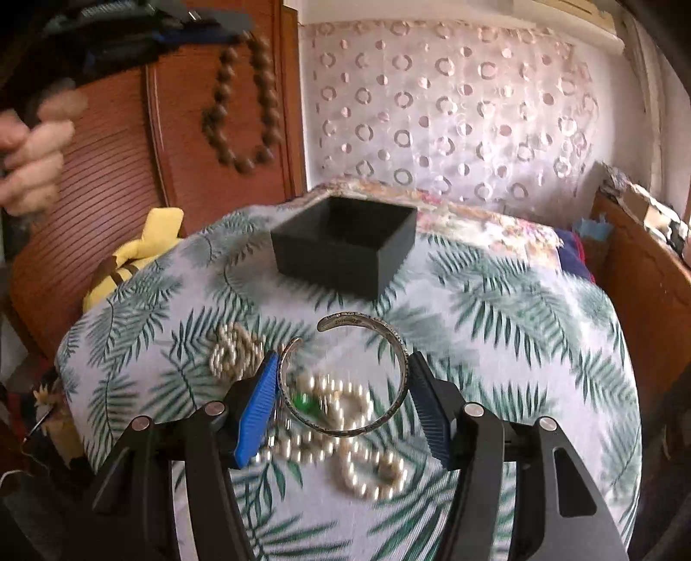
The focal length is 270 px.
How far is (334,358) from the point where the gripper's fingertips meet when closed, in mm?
86

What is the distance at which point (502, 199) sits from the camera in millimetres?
1692

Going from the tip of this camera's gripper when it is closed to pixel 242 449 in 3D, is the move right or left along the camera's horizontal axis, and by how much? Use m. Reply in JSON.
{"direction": "left", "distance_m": 0.031}

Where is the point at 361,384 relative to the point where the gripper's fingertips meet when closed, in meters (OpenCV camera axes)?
(0.012, 0.034, 0.062)

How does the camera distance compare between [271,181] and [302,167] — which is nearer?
[271,181]

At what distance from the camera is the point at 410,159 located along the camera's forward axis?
73.46 inches

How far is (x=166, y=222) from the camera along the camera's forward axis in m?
0.573

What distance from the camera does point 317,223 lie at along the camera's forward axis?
0.348m

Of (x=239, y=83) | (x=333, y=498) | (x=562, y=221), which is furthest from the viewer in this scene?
(x=562, y=221)

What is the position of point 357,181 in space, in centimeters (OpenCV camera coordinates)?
(7.7, -64.4, 146.6)

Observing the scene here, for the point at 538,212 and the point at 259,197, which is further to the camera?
the point at 538,212

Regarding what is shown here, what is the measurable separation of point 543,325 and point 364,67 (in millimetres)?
2213

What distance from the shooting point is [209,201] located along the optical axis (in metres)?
0.956

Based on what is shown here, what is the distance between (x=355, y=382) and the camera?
0.633 ft

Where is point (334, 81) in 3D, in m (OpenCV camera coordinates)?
(-0.076, -1.725, 1.688)

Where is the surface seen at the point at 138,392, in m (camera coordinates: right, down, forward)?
(-0.190, 0.094, 0.178)

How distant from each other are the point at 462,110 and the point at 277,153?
4.430 feet

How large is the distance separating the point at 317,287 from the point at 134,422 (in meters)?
0.237

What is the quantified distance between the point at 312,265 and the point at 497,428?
238mm

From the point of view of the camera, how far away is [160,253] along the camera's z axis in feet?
1.942

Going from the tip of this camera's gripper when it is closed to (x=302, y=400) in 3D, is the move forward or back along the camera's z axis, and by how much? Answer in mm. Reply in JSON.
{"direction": "forward", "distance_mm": 48}

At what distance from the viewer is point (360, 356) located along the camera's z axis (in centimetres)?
21.3

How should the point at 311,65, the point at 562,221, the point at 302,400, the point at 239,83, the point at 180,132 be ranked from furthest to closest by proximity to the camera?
1. the point at 311,65
2. the point at 562,221
3. the point at 239,83
4. the point at 180,132
5. the point at 302,400

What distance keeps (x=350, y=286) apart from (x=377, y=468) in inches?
6.77

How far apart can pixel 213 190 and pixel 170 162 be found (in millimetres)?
250

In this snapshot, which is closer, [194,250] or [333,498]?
[333,498]

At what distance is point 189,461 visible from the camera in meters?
0.049
